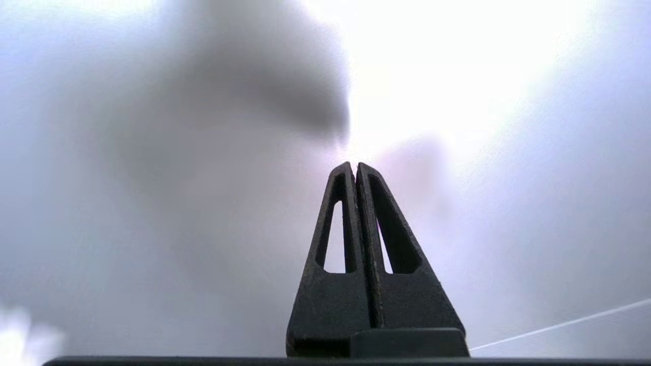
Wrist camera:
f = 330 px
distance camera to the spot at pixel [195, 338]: 28.5 centimetres
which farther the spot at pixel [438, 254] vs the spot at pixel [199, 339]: The spot at pixel [199, 339]
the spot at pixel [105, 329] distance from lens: 27.4 centimetres
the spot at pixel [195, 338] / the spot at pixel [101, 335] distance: 7.6 centimetres
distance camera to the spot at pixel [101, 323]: 26.7 centimetres
